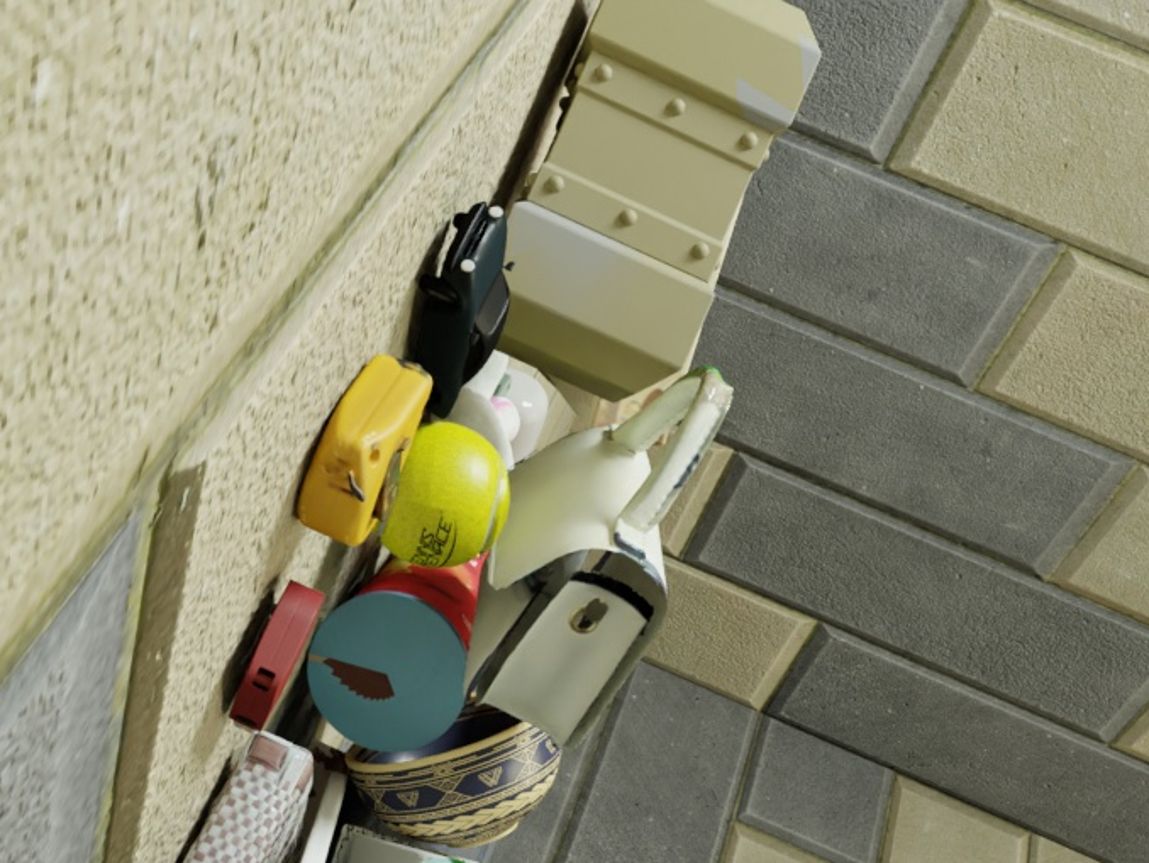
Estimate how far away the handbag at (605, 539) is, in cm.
71.9
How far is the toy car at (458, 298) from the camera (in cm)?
65.1
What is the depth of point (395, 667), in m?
0.815
